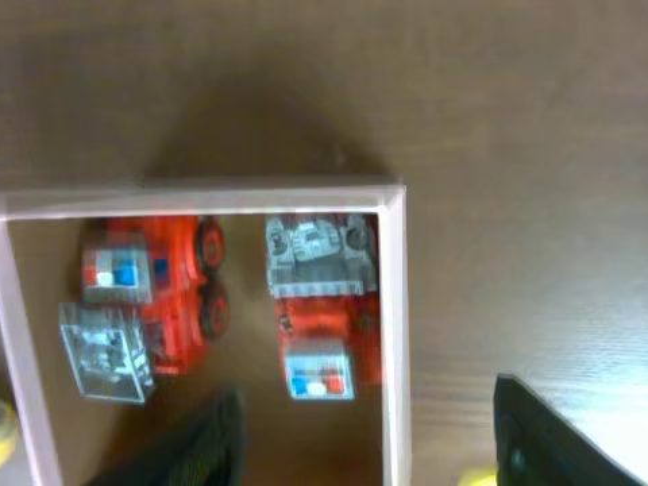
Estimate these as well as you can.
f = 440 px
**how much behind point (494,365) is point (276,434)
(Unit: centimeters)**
4.6

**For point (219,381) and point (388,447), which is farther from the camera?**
point (219,381)

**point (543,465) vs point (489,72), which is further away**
point (489,72)

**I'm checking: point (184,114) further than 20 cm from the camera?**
yes

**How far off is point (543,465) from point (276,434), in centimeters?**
27.9

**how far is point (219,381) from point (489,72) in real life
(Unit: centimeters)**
26.8

